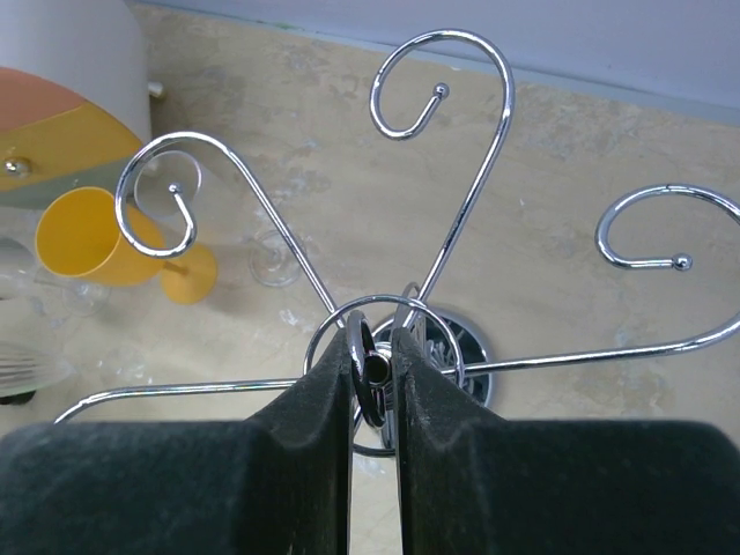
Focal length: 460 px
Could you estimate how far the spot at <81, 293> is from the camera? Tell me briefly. Somewhere near 56.6 centimetres.
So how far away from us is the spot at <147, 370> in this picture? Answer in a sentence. The camera is 52.9 centimetres from the spot at <147, 370>.
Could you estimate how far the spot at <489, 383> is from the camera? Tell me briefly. 45.4 centimetres, roughly.
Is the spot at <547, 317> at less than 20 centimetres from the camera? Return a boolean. false
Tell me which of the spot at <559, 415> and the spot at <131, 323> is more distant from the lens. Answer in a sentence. It's the spot at <131, 323>.
